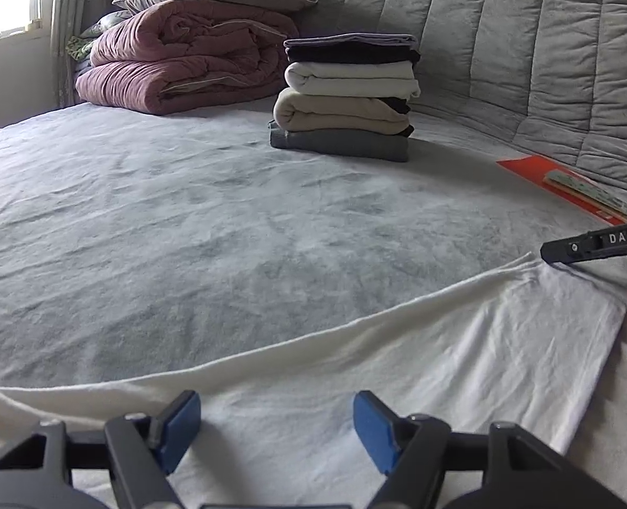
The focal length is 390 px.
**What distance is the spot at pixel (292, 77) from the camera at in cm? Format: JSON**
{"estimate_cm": 50.0}

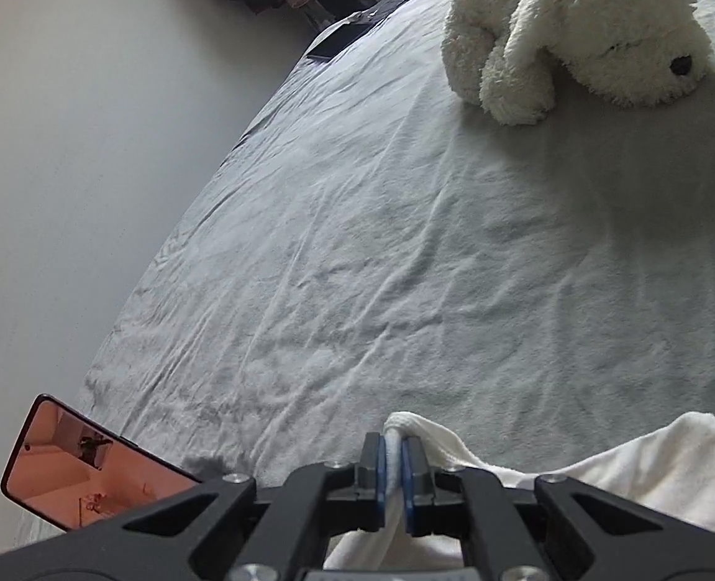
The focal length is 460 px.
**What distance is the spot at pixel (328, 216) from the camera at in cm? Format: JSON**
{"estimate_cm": 46.5}

